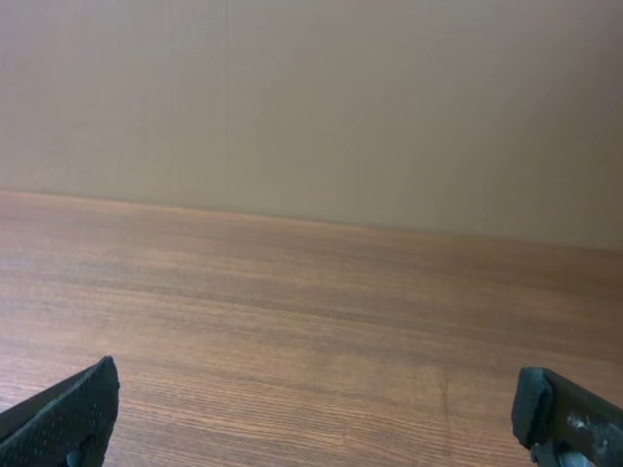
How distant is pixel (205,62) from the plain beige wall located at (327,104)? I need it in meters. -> 0.176 meters
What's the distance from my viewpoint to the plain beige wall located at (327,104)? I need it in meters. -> 0.574 meters
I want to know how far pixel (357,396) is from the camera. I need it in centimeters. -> 33.2 centimeters
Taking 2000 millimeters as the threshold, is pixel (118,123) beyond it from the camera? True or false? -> false
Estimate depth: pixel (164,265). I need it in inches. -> 19.9 inches
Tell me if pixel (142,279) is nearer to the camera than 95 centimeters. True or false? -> true
